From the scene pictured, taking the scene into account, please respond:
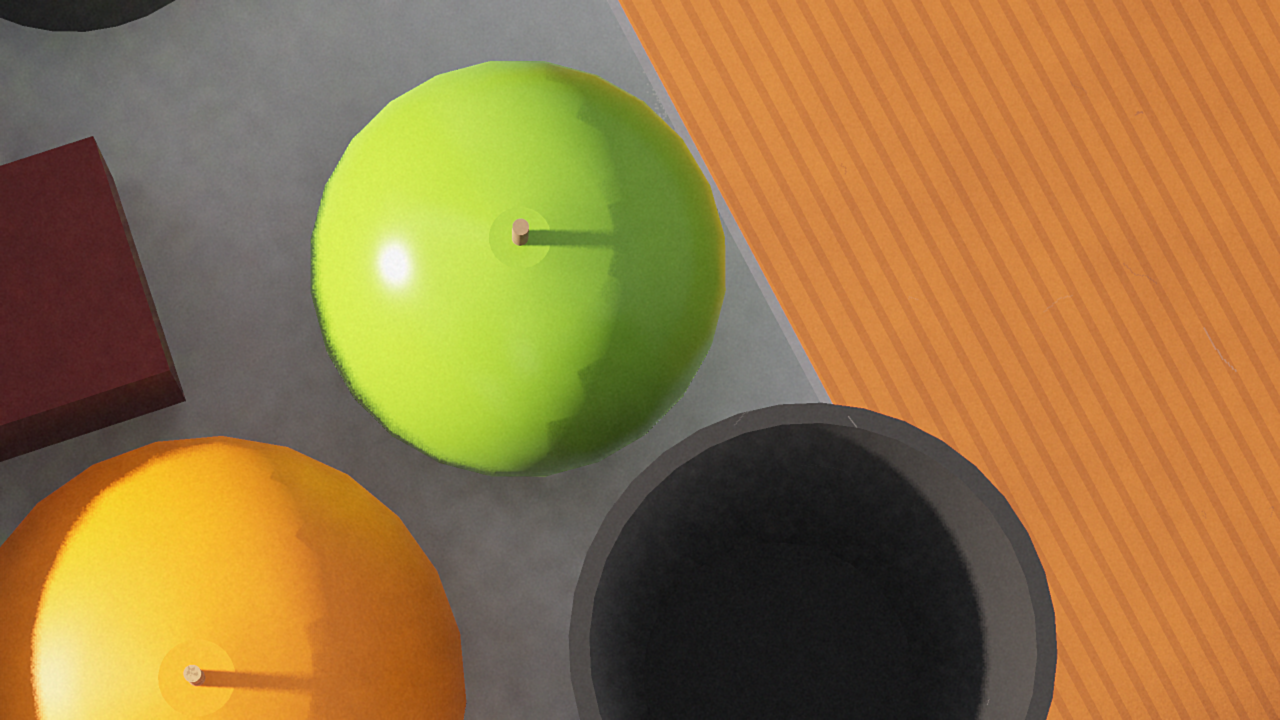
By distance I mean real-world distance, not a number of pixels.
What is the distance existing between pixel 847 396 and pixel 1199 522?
135 millimetres

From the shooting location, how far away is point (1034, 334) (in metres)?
1.585

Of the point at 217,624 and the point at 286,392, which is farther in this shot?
the point at 286,392

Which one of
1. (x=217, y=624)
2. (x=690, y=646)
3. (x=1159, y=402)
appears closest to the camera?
(x=217, y=624)

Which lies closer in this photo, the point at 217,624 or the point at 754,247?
the point at 217,624

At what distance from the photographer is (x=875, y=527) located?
2.243 ft

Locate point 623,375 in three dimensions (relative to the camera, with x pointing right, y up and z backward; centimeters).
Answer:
(-0.3, -0.2, -66.5)

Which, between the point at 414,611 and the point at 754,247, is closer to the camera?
the point at 414,611

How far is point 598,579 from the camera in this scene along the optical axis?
2.077 feet

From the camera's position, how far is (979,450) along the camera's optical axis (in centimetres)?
157.8

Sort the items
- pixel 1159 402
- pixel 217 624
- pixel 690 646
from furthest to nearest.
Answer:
pixel 1159 402 > pixel 690 646 > pixel 217 624

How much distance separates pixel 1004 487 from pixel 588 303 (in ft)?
3.051

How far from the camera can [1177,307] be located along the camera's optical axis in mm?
1588

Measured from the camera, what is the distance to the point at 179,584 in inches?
25.15

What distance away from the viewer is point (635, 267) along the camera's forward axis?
0.662m

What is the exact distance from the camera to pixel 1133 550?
1575mm

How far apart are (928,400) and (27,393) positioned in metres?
0.928

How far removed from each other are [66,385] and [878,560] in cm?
13.2

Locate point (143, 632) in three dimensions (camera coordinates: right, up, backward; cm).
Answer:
(-7.3, -4.0, -63.7)

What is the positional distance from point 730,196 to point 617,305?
0.929m

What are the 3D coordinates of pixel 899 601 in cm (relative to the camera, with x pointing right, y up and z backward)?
(4.2, -3.9, -70.3)

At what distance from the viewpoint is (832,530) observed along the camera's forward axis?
696 mm

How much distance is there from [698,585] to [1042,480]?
2.887 ft
